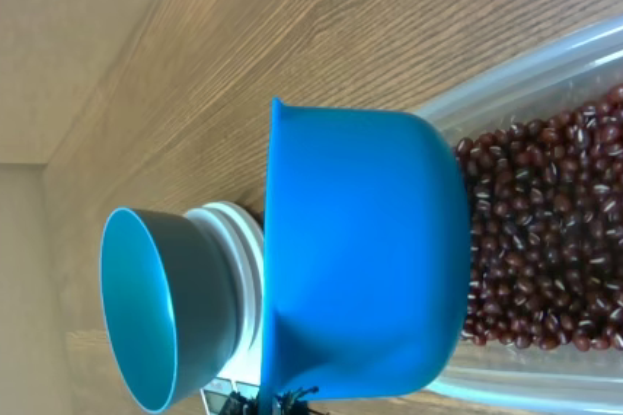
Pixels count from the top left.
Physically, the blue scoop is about 0.06 m in length.
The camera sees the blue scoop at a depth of 0.10 m.
